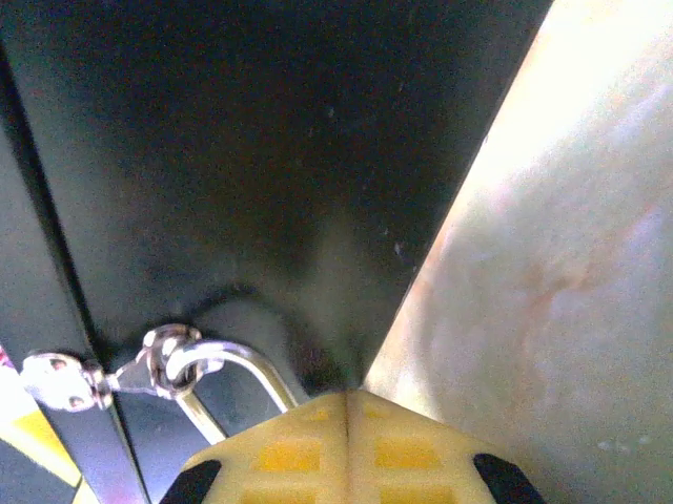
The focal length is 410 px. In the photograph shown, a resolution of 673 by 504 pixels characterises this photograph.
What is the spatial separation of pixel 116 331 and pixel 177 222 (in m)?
0.029

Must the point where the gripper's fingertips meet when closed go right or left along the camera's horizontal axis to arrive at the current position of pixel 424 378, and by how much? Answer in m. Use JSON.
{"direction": "right", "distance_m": 0.019}

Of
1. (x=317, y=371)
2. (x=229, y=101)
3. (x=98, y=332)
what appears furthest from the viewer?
(x=317, y=371)

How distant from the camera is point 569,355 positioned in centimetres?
6.0

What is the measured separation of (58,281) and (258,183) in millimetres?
37

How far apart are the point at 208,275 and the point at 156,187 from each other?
0.020 m

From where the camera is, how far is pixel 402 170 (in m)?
0.073

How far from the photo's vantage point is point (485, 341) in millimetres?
78

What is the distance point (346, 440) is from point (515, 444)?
0.099 ft

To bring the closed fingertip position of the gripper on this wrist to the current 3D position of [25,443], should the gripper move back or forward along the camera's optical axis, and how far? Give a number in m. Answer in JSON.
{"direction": "forward", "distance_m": 0.048}

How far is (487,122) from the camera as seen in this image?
0.071 metres

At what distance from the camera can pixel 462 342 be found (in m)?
0.084

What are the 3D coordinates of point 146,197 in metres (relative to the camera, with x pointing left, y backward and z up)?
(0.029, -0.062, 0.008)

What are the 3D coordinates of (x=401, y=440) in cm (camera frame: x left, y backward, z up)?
(-1.1, -7.0, -3.2)

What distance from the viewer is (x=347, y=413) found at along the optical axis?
0.079m

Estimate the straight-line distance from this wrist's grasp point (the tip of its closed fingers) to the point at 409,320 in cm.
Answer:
2.7

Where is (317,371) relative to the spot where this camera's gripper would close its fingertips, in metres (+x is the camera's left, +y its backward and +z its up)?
(0.008, -0.013, 0.006)

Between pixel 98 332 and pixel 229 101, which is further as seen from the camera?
pixel 98 332

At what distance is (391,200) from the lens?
77 mm

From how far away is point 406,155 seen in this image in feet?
0.231

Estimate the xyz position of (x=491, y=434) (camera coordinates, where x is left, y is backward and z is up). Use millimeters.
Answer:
(-29, -77, -35)

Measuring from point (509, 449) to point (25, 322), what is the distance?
3.50 inches

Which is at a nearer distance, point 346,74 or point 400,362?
point 346,74

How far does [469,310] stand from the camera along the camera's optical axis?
0.268ft

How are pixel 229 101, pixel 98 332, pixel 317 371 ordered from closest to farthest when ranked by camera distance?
pixel 229 101, pixel 98 332, pixel 317 371

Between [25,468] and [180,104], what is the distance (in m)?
0.154

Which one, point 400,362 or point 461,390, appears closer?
point 461,390
